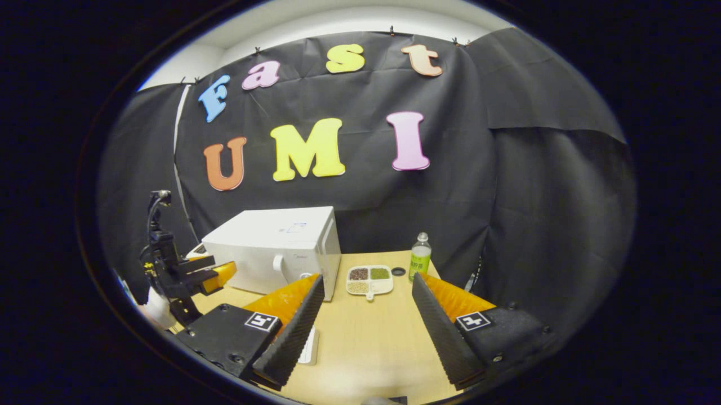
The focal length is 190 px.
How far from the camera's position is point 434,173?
76.8 centimetres

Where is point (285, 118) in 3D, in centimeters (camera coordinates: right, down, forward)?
(-37.5, -48.3, 71.7)

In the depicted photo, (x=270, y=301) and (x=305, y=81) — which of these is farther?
(x=305, y=81)

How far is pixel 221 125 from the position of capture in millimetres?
681

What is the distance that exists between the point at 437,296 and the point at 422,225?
781 millimetres

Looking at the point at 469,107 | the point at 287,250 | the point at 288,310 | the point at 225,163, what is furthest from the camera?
the point at 225,163

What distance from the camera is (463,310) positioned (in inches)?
3.01

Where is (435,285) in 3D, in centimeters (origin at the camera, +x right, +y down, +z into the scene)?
(5.4, 6.6, 11.5)

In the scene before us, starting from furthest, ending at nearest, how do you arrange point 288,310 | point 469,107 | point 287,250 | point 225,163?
point 225,163
point 469,107
point 287,250
point 288,310

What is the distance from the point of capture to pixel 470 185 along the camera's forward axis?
74.7 centimetres

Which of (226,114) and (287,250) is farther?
(226,114)

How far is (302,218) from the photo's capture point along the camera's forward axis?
1.929 ft

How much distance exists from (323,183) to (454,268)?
91.1cm

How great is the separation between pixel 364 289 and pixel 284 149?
76.1 centimetres

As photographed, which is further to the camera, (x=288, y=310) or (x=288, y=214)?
(x=288, y=214)

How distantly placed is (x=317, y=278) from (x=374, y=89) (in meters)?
0.877

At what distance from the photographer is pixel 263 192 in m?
0.819

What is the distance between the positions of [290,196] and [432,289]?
32.77 inches

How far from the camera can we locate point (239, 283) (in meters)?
0.477

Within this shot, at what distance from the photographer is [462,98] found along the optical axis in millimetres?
621

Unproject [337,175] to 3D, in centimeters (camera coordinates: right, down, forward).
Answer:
(-11.7, -16.4, 81.0)

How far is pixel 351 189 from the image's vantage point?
81.9 centimetres

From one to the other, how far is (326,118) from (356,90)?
0.684ft
